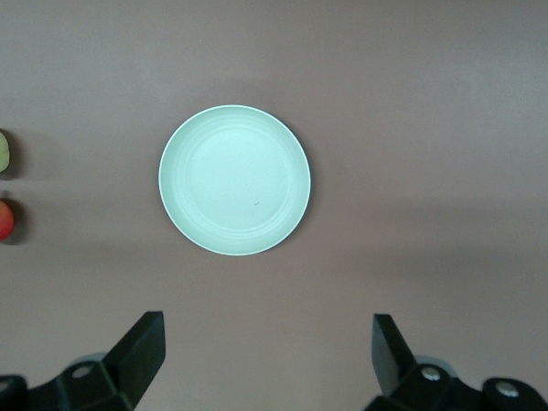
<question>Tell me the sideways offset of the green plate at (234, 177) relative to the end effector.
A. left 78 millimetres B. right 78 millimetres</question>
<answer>A</answer>
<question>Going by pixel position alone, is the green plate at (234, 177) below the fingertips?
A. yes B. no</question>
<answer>B</answer>
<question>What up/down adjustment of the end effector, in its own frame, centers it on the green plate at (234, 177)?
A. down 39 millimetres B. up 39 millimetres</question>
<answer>B</answer>
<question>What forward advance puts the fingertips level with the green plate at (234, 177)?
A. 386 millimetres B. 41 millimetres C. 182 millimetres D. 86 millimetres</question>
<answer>A</answer>
